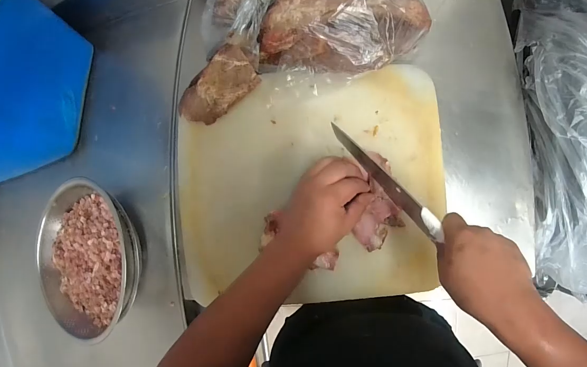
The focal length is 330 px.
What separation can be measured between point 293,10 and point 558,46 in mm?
425

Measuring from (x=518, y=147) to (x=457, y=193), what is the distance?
0.146m

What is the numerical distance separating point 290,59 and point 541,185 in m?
0.447

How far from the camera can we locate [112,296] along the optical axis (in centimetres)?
43.2

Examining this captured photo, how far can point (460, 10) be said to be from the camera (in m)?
0.488

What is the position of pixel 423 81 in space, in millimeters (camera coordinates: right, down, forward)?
(185, -160, 445)

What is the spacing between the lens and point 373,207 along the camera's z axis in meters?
0.435

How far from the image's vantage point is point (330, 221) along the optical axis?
0.360m

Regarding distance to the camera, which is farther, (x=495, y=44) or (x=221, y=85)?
(x=495, y=44)

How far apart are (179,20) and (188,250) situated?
42.6 cm

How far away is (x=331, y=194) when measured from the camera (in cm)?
36.0

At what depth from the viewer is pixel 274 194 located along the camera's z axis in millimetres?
459

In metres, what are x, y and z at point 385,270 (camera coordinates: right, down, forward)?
(0.126, 0.119, 0.422)

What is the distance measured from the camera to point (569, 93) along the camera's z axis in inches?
14.23

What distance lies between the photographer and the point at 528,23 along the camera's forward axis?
1.418 ft

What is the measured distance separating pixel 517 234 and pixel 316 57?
1.358ft

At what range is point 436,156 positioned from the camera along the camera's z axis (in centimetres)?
43.0

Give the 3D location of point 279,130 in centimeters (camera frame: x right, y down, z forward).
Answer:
(-2.1, -7.8, 47.1)

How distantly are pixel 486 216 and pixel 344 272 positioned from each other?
243 mm
